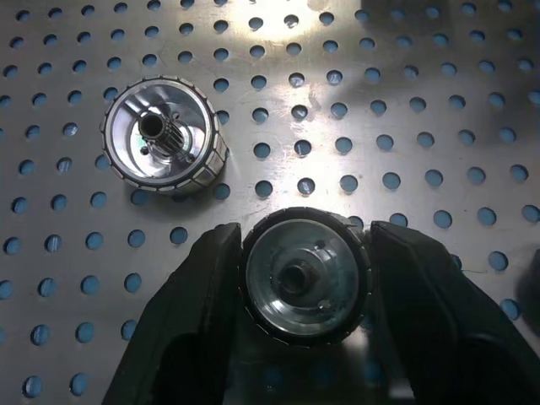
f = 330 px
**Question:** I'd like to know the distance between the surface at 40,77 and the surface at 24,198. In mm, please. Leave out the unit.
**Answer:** 54

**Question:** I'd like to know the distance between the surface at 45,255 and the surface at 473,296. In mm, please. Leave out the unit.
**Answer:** 129

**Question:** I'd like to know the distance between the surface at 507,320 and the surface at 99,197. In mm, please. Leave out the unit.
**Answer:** 125

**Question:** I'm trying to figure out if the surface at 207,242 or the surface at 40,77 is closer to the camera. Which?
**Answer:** surface at 207,242

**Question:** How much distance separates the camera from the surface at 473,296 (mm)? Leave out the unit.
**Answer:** 66

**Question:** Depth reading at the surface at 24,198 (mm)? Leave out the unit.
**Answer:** 122

